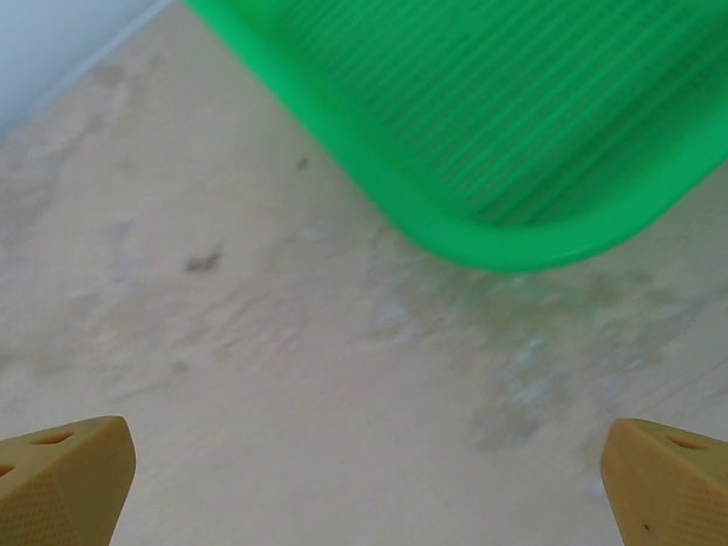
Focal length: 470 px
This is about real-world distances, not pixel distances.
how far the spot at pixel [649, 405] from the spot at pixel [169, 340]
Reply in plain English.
Around 11.4 in.

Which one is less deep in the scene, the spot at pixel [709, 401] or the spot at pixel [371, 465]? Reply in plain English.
The spot at pixel [709, 401] sits closer.

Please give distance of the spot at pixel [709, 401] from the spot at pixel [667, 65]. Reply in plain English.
Approximately 7.2 in.

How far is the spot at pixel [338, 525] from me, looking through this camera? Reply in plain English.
Around 9.8 in.

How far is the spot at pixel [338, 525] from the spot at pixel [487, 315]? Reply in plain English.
They're about 5.5 in apart.

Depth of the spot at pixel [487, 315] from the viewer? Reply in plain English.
It's about 10.1 in away.

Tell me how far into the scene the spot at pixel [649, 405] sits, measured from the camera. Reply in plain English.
The camera is 8.6 in from the spot at pixel [649, 405].

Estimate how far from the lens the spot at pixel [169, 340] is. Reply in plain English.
Roughly 12.6 in from the viewpoint.

